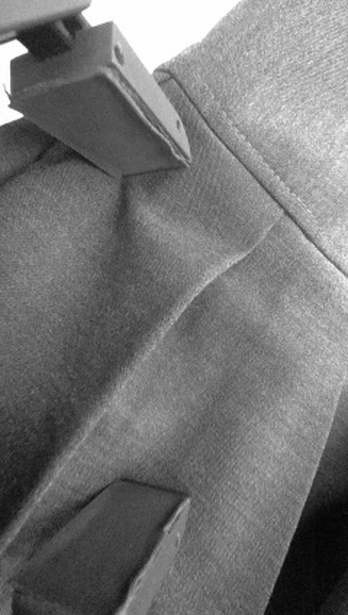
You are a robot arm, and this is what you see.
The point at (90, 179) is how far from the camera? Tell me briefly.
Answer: It's roughly 3.5 inches from the lens.
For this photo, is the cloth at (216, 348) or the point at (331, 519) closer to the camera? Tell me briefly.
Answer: The cloth at (216, 348), I think.
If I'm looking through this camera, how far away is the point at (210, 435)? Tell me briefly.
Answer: 3.8 inches from the camera.
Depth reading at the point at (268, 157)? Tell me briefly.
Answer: Estimated at 4.5 inches.
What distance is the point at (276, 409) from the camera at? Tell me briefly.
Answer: That's 4.0 inches.
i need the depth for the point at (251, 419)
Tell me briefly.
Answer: Estimated at 3.9 inches.
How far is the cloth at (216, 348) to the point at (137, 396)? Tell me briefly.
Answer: approx 1.1 inches
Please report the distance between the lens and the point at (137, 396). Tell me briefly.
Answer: 3.6 inches or so.
